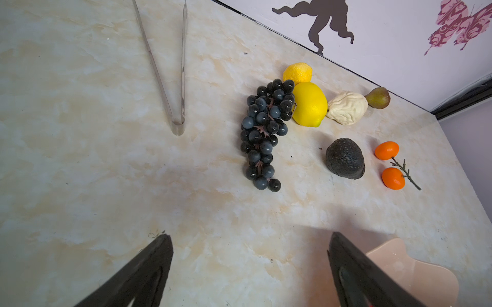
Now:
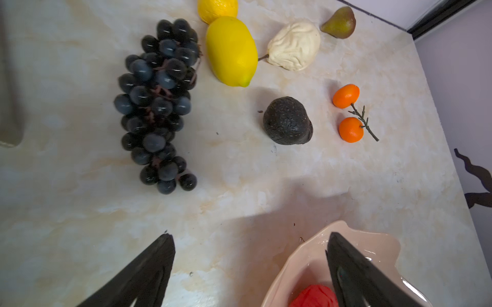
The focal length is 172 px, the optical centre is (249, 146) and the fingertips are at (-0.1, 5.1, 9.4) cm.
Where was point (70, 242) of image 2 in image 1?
[199, 205]
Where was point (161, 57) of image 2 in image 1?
[270, 99]
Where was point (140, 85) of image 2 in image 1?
[260, 112]
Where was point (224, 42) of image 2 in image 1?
[307, 96]
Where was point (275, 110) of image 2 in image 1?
[340, 146]
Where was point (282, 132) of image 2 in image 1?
[345, 162]
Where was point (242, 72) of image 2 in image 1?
[316, 116]
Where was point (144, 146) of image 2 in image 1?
[260, 149]
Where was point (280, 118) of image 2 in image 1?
[344, 151]
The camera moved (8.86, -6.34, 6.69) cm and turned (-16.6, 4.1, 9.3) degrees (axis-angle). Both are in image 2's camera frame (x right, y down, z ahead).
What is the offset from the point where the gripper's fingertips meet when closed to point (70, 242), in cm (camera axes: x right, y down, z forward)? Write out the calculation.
In image 1: (199, 205)
Lens distortion: small
With the camera's turn undone = (199, 205) rotated by (16.6, -4.1, -9.3) degrees = (195, 162)
Disparity in x = 195 − 70 = 125 px
Pixels from centre = 195 − 249 = -54 px
Depth = (focal length × move right − pixels from centre × move ahead) / disparity = (172 × 8.86 − (-54) × 6.69) / 125 = (1523.92 − (-361.26)) / 125 = 1885.18 / 125 = 15.1 cm
Right of the camera ≈ -15.7 cm
Down from the camera ≈ 8.0 cm
Offset = (right, down, depth) − fingertips = (-15.7, 8.0, 15.1) − (-0.1, 5.1, 9.4) = (-15.6, 2.9, 5.7) cm
Would the fingertips close on that exact spot? no
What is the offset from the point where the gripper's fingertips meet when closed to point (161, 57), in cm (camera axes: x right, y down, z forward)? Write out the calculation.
In image 1: (270, 99)
Lens distortion: small
With the camera's turn undone = (270, 99) rotated by (16.6, -4.1, -9.3) degrees = (246, 37)
Disparity in x = 246 − 161 = 85 px
Pixels from centre = 246 − 249 = -3 px
Depth = (focal length × move right − pixels from centre × move ahead) / disparity = (172 × 8.86 − (-3) × 6.69) / 85 = (1523.92 − (-20.07)) / 85 = 1543.99 / 85 = 18.2 cm
Right of the camera ≈ -9.4 cm
Down from the camera ≈ -8.7 cm
Offset = (right, down, depth) − fingertips = (-9.4, -8.7, 18.2) − (-0.1, 5.1, 9.4) = (-9.3, -13.8, 8.8) cm
Would the fingertips close on that exact spot? no
